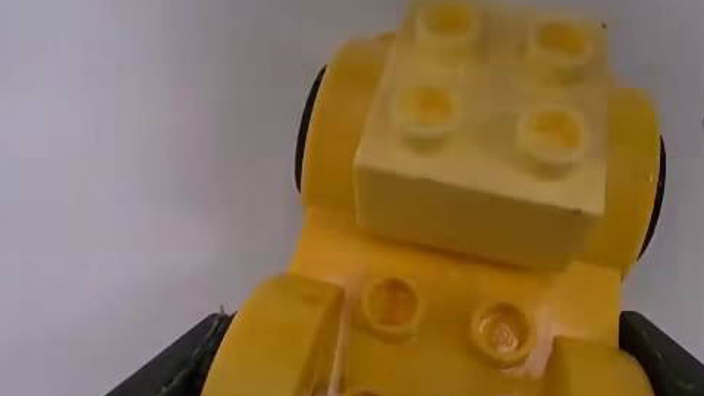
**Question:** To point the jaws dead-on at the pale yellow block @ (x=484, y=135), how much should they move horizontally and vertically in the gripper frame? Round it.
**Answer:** Translate 1 cm to the right and 4 cm up.

